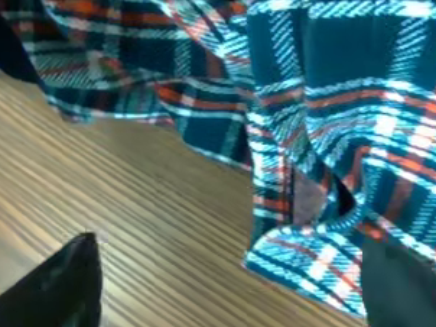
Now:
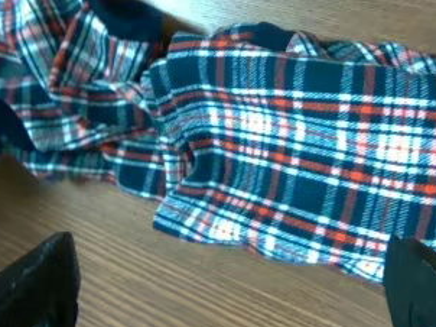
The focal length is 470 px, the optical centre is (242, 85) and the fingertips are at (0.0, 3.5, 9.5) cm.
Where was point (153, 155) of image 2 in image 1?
[239, 103]
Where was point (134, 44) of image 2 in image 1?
out of view
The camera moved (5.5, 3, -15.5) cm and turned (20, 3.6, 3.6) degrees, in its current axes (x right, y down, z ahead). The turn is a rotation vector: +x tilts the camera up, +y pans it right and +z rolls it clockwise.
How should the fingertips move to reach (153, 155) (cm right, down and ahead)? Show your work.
Match in image 1: (239, 103)
Lens distortion: small
Corrected for the turn = (239, 103) rotated by (-20, -3.6, -3.6) degrees = (214, 278)
Shift in y = 278 - 155 = 123 px
Pixels from centre = 278 - 85 = 193 px
Depth = (focal length * move down - pixels from centre * move ahead) / shift = (470 * 3 - 193 * (-15.5)) / 123 = (1410 - (-2991.5)) / 123 = 4401.5 / 123 = 35.8 cm
Right of the camera = (x - centre x) * depth / focal length = (153 - 242) * 35.8 / 470 = -6.8 cm
Down from the camera = (y - centre y) * depth / focal length = (155 - 85) * 35.8 / 470 = 5.3 cm
Offset = (right, down, depth) - fingertips = (-6.8, 5.3, 35.8) - (0.0, 3.5, 9.5) = (-6.8, 1.8, 26.3) cm
Between the fingers? no
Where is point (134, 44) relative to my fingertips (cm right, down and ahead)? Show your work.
Match in image 1: out of view, so can't triangulate
Depth: about 33.0 cm
Right of the camera = (x - centre x) * depth / focal length = (134 - 242) * 33.0 / 470 = -7.6 cm
Down from the camera = (y - centre y) * depth / focal length = (44 - 85) * 33.0 / 470 = -2.9 cm
Offset = (right, down, depth) - fingertips = (-7.6, -2.9, 33.0) - (0.0, 3.5, 9.5) = (-7.6, -6.4, 23.5) cm
Between the fingers? no
